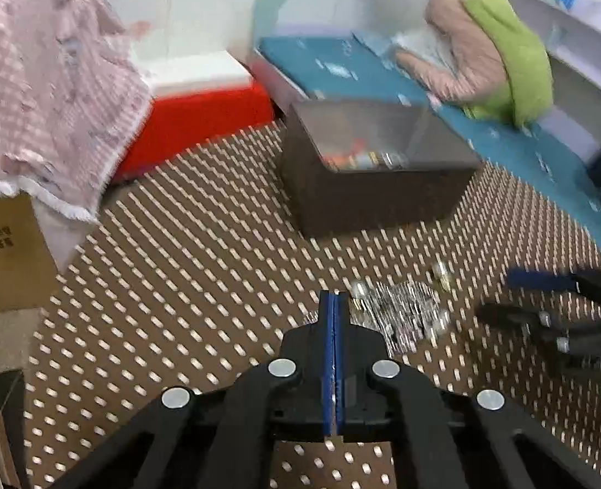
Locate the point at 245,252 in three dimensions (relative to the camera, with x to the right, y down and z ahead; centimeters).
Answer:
(-3.8, 0.6, 23.1)

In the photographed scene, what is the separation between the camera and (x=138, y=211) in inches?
9.32

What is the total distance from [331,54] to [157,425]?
58.94 inches

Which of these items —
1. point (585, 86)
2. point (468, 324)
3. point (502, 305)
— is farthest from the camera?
point (585, 86)

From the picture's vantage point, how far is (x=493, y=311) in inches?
7.32

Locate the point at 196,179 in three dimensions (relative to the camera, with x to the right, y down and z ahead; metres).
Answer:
(-0.088, -0.053, 0.269)

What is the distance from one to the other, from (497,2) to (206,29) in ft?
4.05

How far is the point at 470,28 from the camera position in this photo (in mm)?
1011

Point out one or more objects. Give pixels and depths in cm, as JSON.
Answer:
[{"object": "red bench", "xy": [200, 120], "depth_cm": 111.4}]

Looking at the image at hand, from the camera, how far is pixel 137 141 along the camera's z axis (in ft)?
3.39

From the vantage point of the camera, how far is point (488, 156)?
97.4cm

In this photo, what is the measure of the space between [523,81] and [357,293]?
1.32 meters

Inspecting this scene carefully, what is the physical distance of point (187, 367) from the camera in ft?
0.57

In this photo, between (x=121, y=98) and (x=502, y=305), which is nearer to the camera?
(x=502, y=305)

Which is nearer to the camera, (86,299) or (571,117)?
(86,299)

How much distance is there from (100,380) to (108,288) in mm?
62

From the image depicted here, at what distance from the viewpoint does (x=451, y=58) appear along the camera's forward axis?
113.1 centimetres

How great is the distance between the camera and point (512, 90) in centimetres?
103.2
